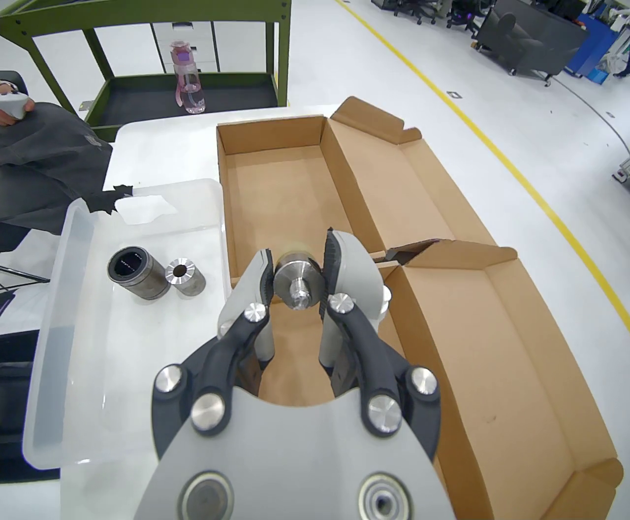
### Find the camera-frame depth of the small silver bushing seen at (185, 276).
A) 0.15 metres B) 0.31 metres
B

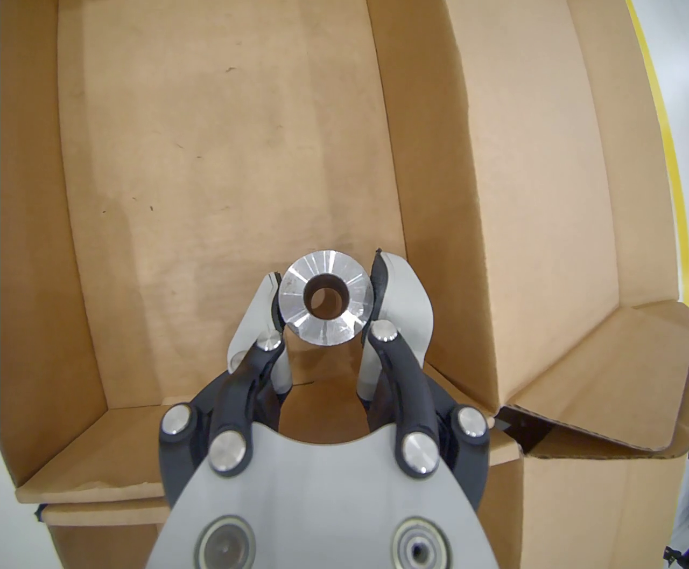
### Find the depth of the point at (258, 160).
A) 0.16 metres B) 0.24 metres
A

